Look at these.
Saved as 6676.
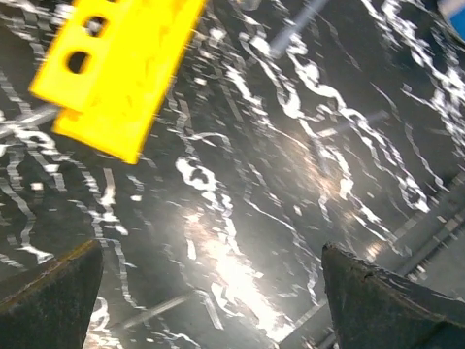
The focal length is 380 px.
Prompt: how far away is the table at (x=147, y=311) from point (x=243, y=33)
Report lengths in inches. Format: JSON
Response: {"answer_in": 11.9}

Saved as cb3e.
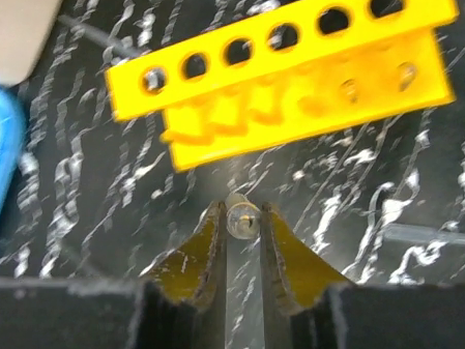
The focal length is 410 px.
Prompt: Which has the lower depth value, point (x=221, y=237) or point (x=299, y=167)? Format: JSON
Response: {"answer": "point (x=221, y=237)"}

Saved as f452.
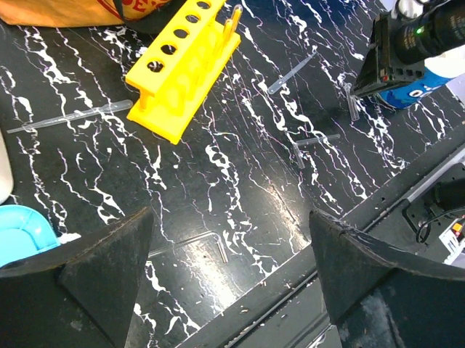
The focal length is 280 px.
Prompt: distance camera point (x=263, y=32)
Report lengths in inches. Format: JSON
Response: {"answer_in": 20.6}

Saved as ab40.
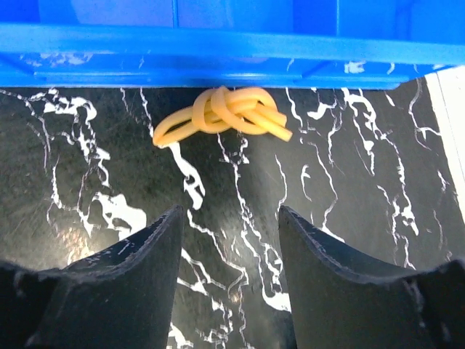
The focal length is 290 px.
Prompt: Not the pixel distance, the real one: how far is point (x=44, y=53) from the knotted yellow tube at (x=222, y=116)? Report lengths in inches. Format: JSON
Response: {"answer_in": 3.8}

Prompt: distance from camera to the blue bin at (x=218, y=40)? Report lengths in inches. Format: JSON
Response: {"answer_in": 4.4}

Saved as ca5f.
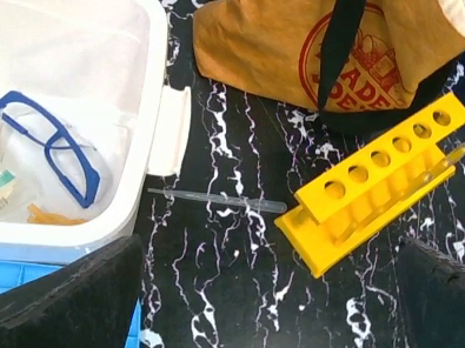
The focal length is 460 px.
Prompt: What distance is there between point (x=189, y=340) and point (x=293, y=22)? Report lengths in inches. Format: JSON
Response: {"answer_in": 13.5}

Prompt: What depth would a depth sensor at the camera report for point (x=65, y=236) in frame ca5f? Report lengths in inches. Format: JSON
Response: {"answer_in": 12.2}

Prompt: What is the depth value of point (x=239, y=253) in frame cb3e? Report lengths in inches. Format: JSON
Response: {"answer_in": 14.3}

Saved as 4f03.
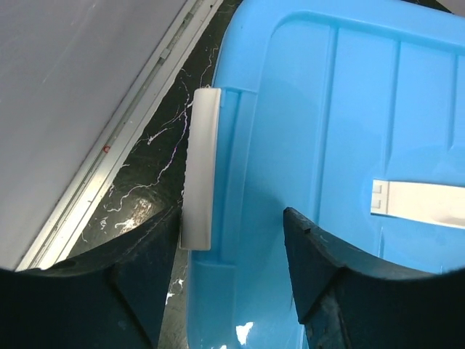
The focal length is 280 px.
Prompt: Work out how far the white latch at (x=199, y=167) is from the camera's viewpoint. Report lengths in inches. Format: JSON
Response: {"answer_in": 5.6}

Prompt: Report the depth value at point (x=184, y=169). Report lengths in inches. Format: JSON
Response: {"answer_in": 12.6}

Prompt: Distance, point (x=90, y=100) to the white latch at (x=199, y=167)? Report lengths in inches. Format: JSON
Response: {"answer_in": 7.7}

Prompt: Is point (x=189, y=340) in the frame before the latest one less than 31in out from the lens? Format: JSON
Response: {"answer": true}

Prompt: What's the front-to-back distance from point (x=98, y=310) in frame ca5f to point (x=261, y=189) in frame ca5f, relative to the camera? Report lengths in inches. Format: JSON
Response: {"answer_in": 16.6}

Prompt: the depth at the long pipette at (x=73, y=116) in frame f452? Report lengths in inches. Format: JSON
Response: {"answer_in": 14.9}

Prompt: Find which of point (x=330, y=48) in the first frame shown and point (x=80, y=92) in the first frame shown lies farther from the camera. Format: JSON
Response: {"answer": "point (x=330, y=48) in the first frame shown"}

